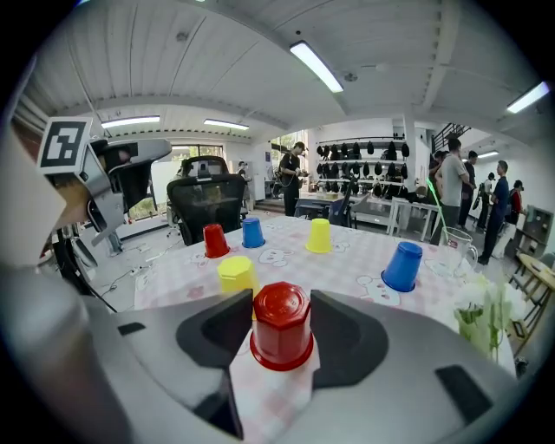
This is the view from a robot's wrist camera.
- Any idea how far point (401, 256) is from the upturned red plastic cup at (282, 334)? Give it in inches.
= 9.4
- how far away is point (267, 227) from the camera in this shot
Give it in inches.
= 21.0
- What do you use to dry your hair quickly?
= A hair dryer
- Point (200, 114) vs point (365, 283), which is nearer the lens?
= point (365, 283)
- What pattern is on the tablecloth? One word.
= Checkered
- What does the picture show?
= A gripper holds a red plastic cup over a table with other red, yellow and blue cups, in a bright workshop with people in the background.
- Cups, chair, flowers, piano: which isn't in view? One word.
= Piano
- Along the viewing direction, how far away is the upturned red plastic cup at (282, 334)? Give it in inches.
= 3.1
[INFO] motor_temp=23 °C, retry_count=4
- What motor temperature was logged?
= 23 °C
